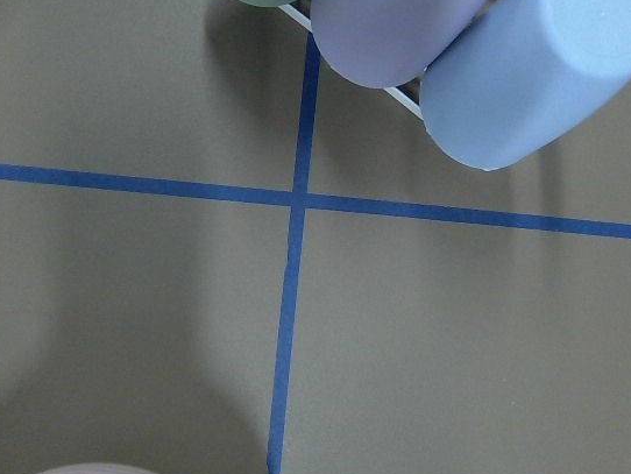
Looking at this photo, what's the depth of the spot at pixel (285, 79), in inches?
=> About 14.1 inches from the camera.
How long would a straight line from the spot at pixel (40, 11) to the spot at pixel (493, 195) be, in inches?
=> They're about 12.8 inches apart.
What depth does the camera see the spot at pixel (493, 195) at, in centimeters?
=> It's about 37.1 centimeters away.
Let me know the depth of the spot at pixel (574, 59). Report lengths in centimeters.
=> I'd estimate 20.6 centimeters.
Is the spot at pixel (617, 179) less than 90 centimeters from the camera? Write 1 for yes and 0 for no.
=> 1
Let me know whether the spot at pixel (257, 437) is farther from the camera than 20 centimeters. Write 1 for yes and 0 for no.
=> 1
